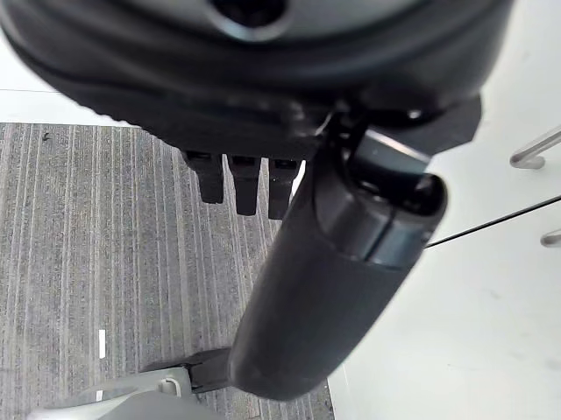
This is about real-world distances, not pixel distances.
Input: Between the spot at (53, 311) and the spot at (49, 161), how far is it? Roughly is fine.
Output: 32 centimeters
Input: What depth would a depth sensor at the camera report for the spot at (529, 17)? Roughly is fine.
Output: 17 centimeters
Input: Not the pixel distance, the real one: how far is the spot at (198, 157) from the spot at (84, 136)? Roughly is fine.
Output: 69 centimeters
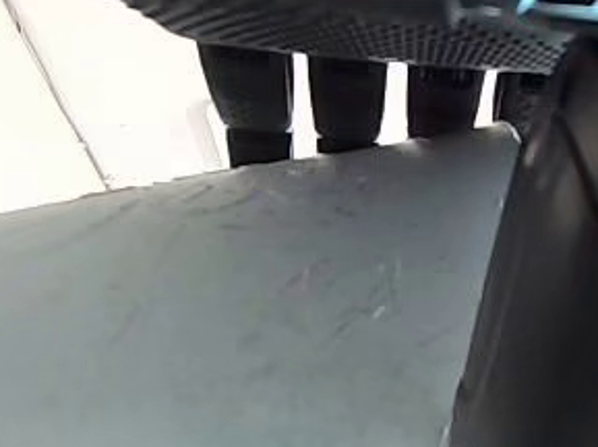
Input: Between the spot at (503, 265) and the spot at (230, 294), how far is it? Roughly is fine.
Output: 5 centimeters
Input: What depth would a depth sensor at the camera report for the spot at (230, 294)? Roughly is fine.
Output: 10 centimeters
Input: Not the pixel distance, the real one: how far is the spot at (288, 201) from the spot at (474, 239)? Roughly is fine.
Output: 3 centimeters
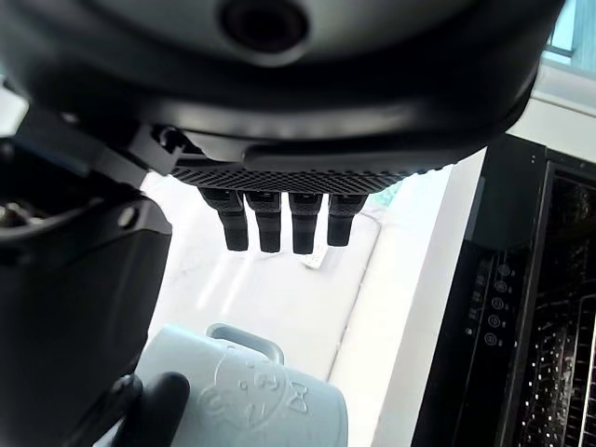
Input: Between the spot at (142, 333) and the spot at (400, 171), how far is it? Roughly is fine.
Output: 8 centimeters
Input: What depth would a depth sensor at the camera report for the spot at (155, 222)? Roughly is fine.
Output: 7 centimeters
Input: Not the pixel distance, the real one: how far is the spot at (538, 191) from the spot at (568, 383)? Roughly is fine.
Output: 23 centimeters
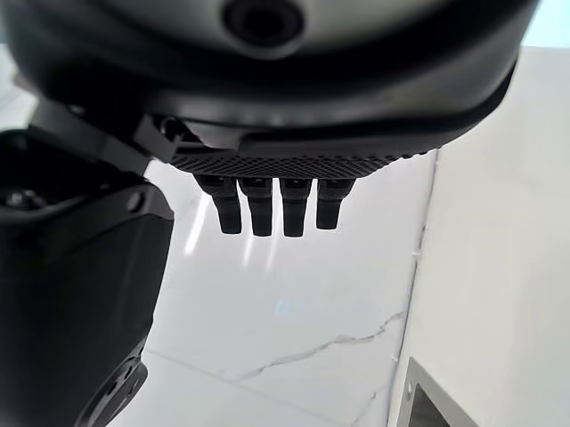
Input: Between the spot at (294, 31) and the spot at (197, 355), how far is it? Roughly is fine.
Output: 56 centimeters
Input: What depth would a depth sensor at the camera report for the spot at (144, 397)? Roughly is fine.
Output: 50 centimeters
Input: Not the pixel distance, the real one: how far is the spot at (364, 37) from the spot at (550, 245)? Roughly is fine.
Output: 31 centimeters
